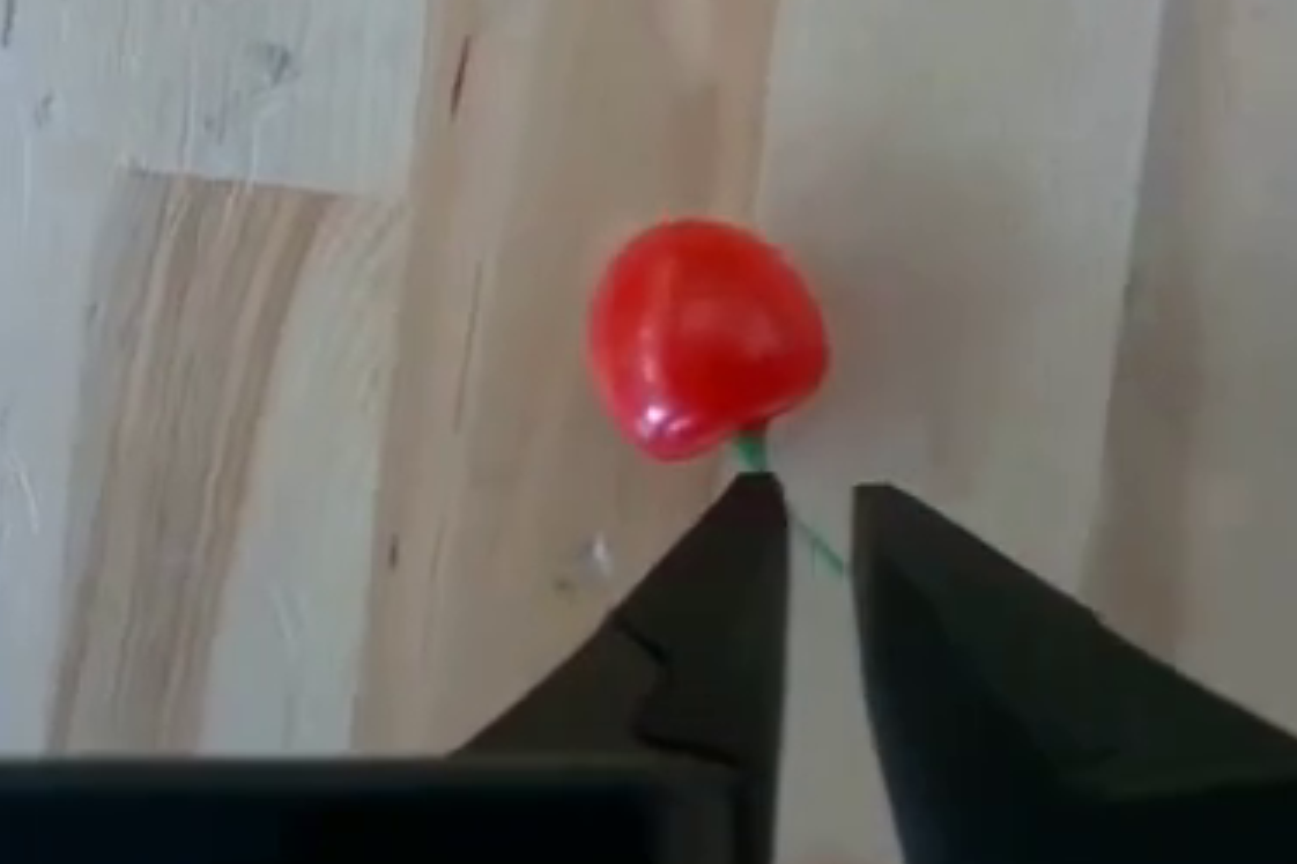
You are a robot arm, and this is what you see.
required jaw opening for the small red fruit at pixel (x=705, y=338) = 26 millimetres.
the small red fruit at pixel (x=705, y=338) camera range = 120 millimetres.
